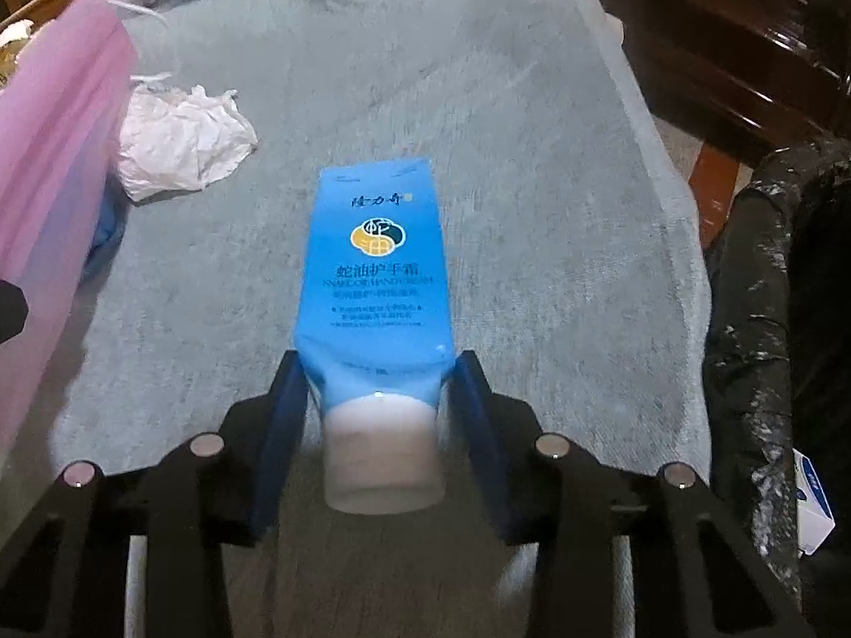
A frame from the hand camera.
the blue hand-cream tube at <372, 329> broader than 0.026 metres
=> Yes.
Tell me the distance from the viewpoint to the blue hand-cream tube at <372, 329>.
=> 12.3 centimetres.
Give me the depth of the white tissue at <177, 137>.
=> 18.4 centimetres.
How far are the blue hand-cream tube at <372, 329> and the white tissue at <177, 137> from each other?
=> 13.4 centimetres.
